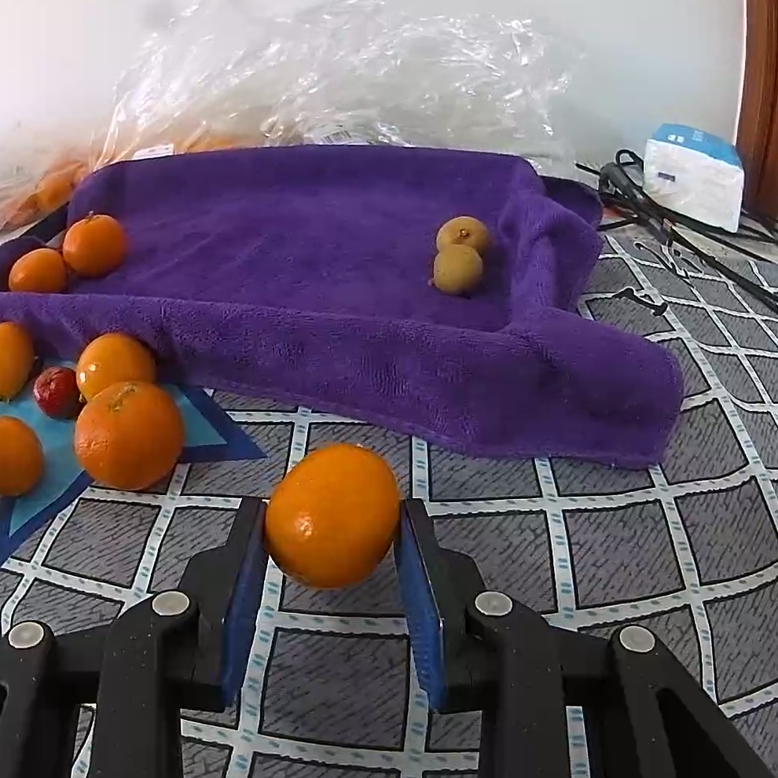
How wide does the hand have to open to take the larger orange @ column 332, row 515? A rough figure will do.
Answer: Close to 0.03 m.
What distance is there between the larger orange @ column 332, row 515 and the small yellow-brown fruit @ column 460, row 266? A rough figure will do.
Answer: 0.15 m
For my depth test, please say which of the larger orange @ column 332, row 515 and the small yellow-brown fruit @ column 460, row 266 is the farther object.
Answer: The more distant is the small yellow-brown fruit.
